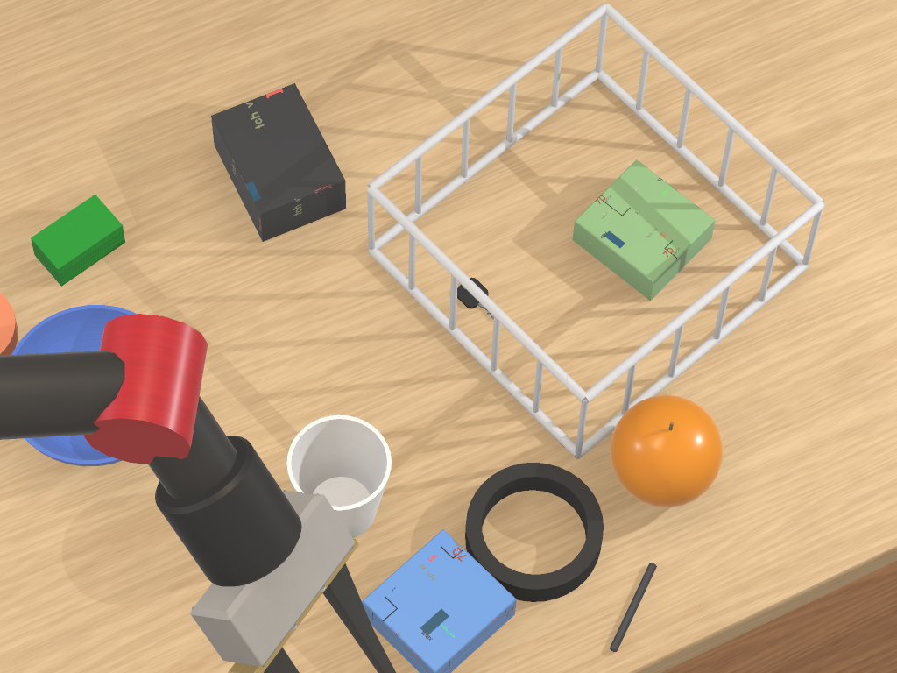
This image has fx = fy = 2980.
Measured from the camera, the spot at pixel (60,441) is 2.17 metres away.
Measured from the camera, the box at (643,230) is 2.23 metres away.
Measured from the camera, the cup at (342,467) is 2.16 metres away.
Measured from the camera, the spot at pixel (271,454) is 2.18 metres away.
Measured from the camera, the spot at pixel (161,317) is 1.81 metres away.
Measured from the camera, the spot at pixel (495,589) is 2.10 metres away.
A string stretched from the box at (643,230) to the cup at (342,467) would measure 0.29 metres.
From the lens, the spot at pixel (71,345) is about 2.20 metres away.
